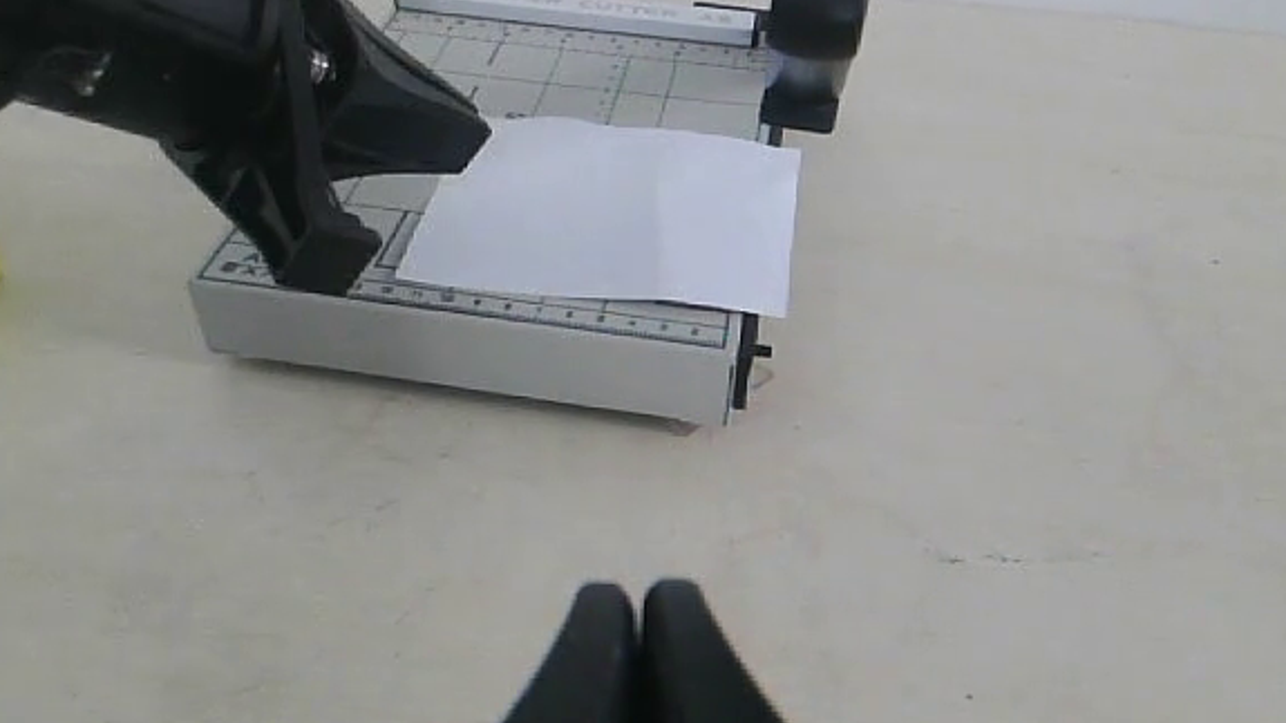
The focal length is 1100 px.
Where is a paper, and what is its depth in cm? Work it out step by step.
Position in the image: (618, 211)
Opposite edges: (432, 197), (795, 228)
Apparent size = sqrt((795 - 432)^2 + (228 - 197)^2) = 364 px
Real size: about 13.0 cm
Depth = focal length * real size / apparent size = 1100 * 13.0 / 364 = 39.3 cm
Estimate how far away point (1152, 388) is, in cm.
38.9
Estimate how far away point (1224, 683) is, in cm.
30.3
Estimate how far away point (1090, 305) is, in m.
0.42
